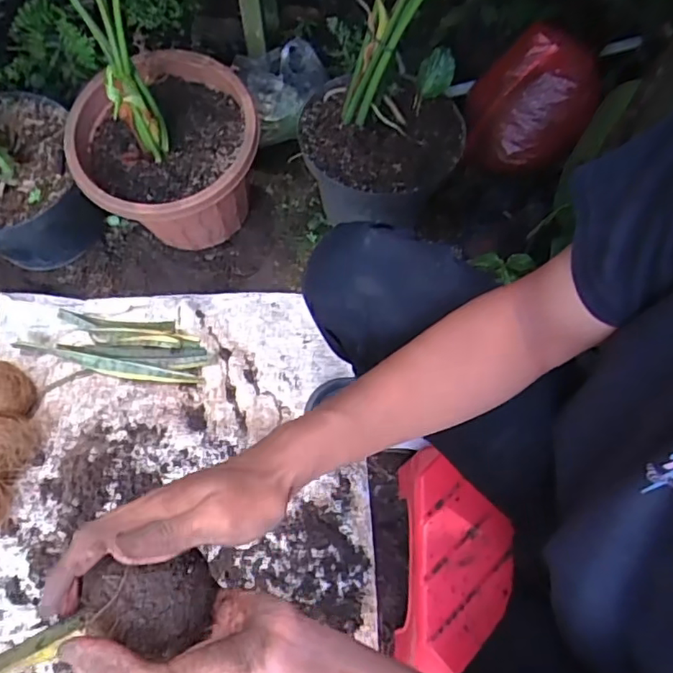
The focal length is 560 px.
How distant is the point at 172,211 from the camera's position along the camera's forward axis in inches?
33.07

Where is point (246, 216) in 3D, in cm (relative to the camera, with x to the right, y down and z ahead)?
(-17.3, -23.2, 108.6)

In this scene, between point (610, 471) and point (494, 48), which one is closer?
point (610, 471)

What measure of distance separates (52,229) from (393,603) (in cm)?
80.2

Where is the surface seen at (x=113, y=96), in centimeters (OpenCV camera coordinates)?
(-28.6, -30.9, 72.5)

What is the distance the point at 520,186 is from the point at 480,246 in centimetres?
16.9

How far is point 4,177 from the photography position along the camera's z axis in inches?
35.20

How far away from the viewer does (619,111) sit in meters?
0.819

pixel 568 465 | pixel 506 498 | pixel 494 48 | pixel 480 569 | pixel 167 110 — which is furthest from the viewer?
pixel 494 48

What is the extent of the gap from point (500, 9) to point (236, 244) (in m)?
0.757

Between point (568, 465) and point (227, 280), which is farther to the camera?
point (227, 280)

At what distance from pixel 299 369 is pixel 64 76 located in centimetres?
82.7

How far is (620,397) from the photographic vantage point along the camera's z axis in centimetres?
36.2

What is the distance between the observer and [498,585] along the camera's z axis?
0.676 metres

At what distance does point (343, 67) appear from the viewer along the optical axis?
4.044 ft

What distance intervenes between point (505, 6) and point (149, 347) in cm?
101.4

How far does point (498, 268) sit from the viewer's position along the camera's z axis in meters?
0.835

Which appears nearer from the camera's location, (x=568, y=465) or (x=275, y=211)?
(x=568, y=465)

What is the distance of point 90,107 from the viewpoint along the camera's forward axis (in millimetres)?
880

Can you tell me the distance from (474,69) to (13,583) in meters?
1.358

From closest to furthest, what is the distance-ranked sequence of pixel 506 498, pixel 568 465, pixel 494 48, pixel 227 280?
pixel 568 465 < pixel 506 498 < pixel 227 280 < pixel 494 48

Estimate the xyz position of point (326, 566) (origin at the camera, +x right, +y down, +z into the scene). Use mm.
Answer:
(-16, 342, 839)

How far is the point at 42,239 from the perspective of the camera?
3.068 feet
